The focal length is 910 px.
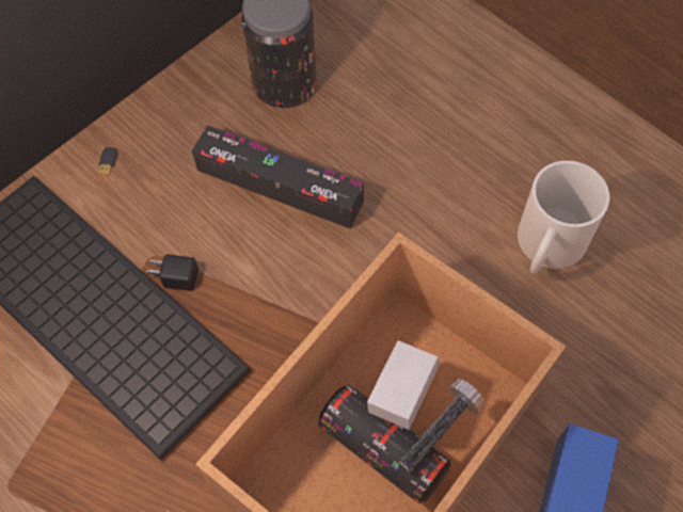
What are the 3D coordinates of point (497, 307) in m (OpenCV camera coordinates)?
(0.152, 0.050, 0.877)

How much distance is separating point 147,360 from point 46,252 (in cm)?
17.9

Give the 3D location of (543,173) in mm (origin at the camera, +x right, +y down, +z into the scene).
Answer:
(220, -90, 977)

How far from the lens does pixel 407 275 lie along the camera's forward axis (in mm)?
961

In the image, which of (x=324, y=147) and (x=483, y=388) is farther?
(x=324, y=147)

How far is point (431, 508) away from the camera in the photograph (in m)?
0.91

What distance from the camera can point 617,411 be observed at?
95.2cm

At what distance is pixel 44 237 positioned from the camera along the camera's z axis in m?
1.04

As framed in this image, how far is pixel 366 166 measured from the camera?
3.590ft

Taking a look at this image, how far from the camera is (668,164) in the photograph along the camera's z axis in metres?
1.09

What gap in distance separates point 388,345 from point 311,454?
0.15m

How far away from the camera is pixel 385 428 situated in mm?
890

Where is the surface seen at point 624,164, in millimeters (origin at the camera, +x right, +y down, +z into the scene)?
(345, -111, 1092)

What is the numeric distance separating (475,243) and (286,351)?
0.25 meters

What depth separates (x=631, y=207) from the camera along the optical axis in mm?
1065

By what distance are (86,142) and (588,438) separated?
0.68 m

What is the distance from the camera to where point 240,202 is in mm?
1073

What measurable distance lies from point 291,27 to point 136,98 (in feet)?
0.82

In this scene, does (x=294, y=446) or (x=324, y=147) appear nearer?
(x=294, y=446)

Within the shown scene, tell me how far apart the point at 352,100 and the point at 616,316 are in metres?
0.42
